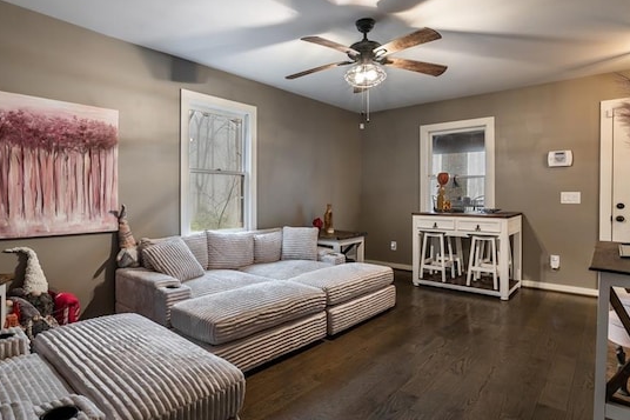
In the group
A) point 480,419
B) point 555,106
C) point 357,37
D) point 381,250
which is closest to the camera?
point 480,419

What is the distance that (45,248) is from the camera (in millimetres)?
2556

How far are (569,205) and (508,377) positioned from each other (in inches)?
115

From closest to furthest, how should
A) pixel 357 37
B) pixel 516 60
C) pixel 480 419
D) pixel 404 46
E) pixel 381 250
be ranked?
pixel 480 419, pixel 404 46, pixel 357 37, pixel 516 60, pixel 381 250

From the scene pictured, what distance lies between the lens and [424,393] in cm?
216

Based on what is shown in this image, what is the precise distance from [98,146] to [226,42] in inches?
56.8

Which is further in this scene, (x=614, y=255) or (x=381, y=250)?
(x=381, y=250)

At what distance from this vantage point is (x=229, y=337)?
2.18 metres

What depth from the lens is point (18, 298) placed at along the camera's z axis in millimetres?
2287

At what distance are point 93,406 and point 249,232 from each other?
2.96 metres

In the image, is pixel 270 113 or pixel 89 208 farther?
pixel 270 113

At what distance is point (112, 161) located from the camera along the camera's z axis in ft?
9.55

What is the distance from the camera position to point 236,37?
295 cm

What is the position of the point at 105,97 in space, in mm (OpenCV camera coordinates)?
(-1816, -976, 2857)

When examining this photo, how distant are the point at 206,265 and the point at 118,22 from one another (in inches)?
87.8

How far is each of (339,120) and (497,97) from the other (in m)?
2.20

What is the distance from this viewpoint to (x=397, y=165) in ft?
18.4

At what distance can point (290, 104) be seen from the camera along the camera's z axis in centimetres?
468

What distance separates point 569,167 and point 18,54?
560 cm

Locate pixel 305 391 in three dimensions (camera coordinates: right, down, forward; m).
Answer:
(-0.07, 1.10, 2.15)

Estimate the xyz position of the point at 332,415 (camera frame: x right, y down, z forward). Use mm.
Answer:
(85, 1105, 1915)

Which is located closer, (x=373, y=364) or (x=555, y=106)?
(x=373, y=364)

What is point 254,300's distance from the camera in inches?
97.5
